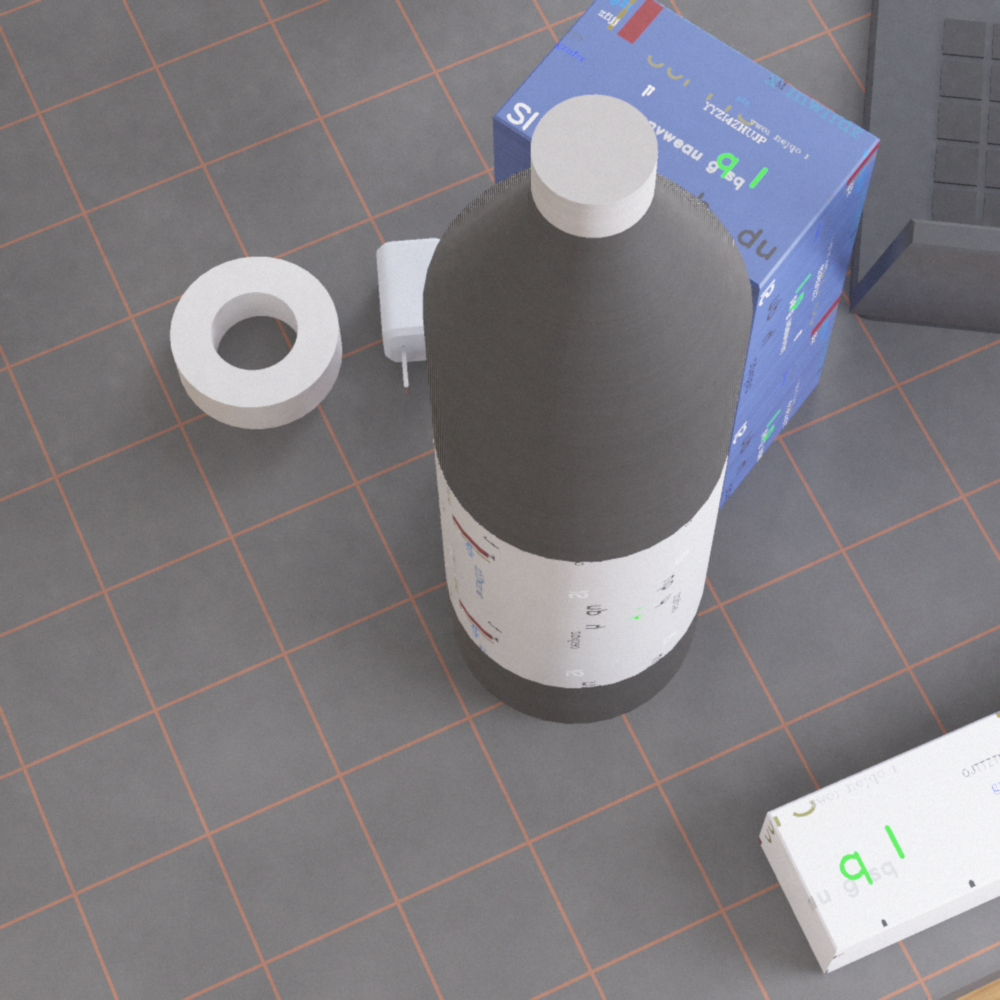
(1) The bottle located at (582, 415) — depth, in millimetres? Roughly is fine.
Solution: 615
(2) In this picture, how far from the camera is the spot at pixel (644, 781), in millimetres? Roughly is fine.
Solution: 829
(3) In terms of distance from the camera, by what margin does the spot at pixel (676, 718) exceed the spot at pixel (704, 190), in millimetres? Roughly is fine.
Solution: 116
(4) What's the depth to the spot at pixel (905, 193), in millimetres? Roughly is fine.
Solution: 903
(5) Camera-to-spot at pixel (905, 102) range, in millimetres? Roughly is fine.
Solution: 919
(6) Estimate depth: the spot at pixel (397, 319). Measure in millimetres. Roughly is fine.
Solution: 870
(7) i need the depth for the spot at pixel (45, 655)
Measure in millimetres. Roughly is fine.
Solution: 849
